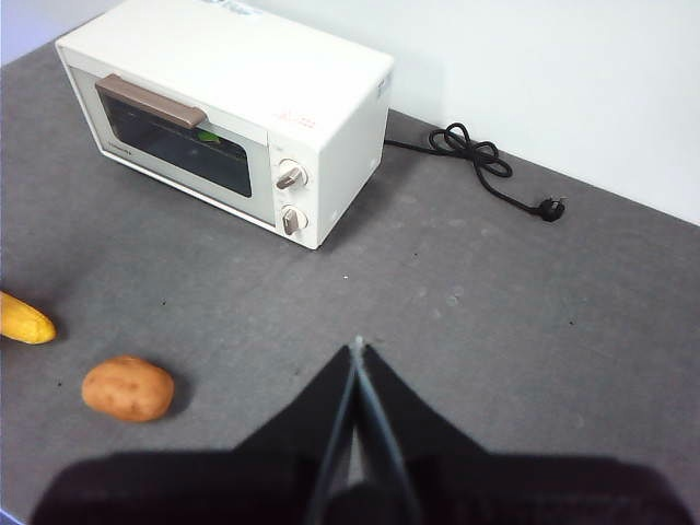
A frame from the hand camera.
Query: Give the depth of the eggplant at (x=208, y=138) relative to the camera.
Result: about 590 mm
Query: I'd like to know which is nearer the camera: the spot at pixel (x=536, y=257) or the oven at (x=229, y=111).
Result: the oven at (x=229, y=111)
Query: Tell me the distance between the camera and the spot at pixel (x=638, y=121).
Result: about 726 mm
